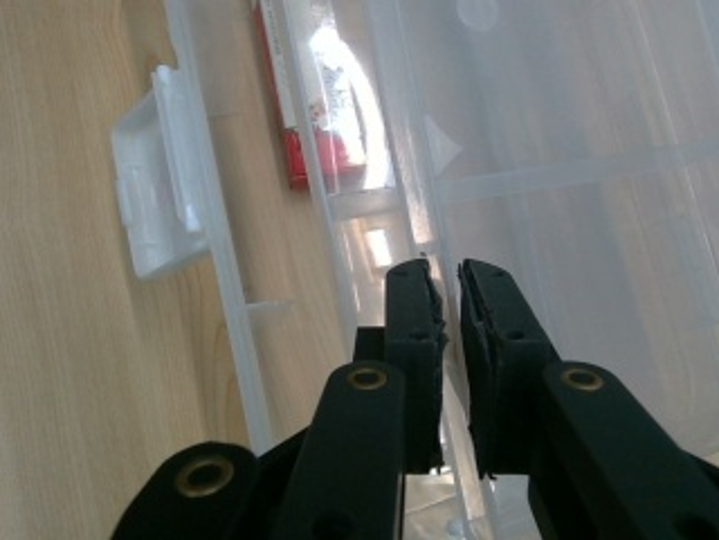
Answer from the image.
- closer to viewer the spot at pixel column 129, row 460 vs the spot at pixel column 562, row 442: The spot at pixel column 562, row 442
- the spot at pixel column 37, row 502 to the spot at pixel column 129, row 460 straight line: 1.6 in
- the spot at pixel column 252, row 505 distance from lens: 2.2 in
